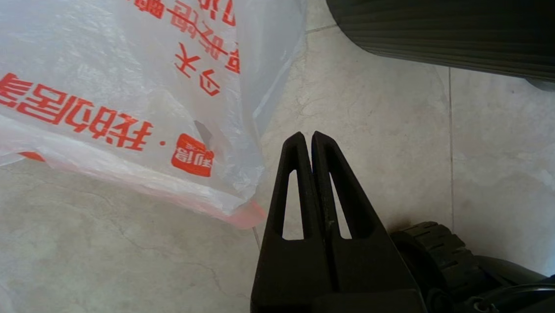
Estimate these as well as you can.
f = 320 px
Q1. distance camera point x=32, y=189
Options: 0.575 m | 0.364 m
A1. 0.364 m

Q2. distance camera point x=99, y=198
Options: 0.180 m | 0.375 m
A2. 0.375 m

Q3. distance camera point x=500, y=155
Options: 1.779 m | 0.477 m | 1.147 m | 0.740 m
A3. 0.477 m

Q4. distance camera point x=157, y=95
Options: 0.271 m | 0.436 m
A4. 0.271 m

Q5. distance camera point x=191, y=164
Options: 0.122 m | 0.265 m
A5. 0.265 m

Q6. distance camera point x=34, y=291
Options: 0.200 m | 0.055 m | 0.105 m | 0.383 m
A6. 0.383 m

